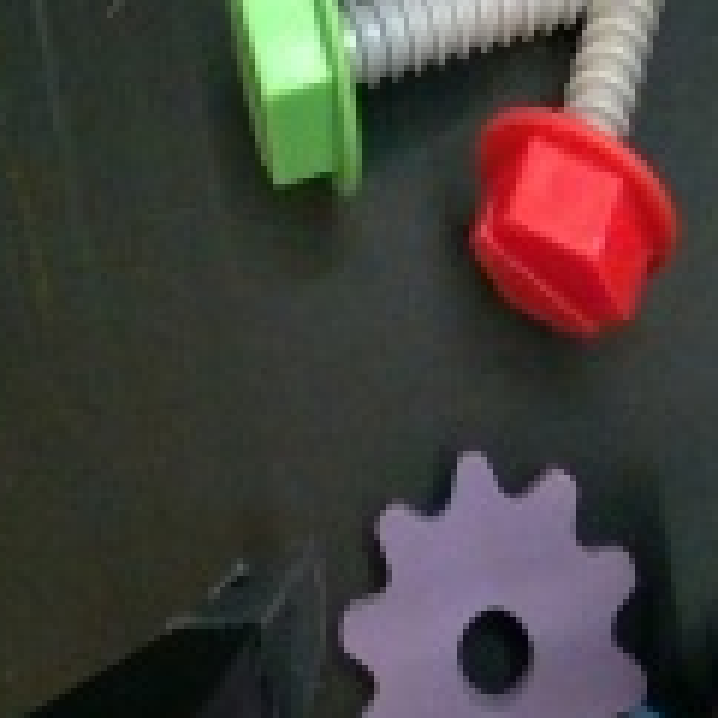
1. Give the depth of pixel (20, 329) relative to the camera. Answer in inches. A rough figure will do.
Around 7 inches
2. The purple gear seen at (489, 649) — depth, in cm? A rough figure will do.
Around 16 centimetres
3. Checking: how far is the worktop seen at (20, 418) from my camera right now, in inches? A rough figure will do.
Around 7 inches
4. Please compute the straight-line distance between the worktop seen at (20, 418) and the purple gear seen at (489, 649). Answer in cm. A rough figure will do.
Around 9 centimetres
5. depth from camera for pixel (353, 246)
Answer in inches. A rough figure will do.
Around 7 inches
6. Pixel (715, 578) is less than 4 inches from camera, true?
No
